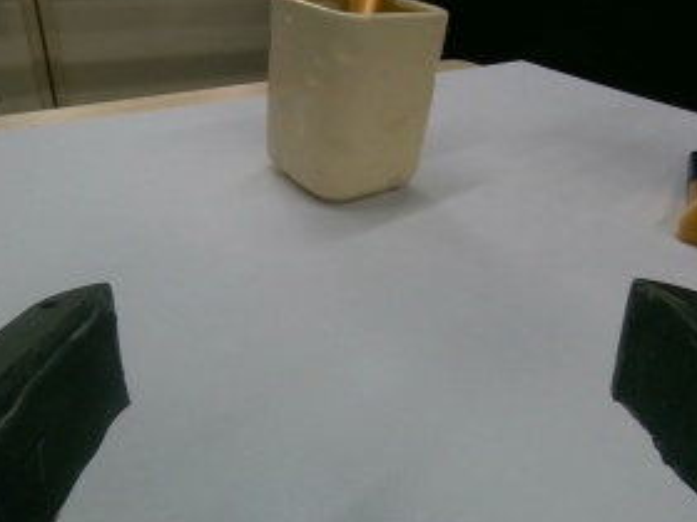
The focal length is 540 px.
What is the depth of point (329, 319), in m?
0.242
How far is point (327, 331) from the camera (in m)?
0.234
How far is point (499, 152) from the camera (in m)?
0.429
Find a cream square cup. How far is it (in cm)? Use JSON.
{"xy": [352, 60], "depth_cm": 27.7}
